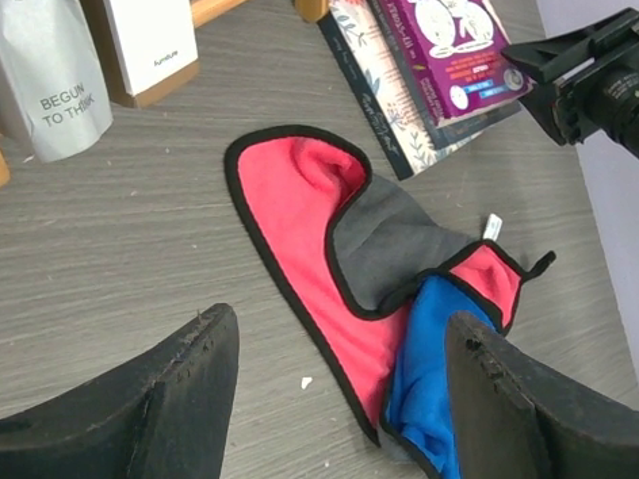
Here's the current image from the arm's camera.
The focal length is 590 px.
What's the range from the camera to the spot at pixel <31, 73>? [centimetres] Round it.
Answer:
Roughly 22 centimetres
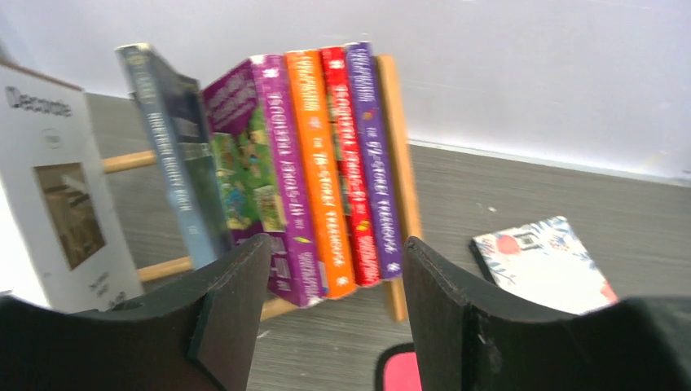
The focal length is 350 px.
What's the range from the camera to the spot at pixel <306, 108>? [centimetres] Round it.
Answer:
Roughly 26 centimetres
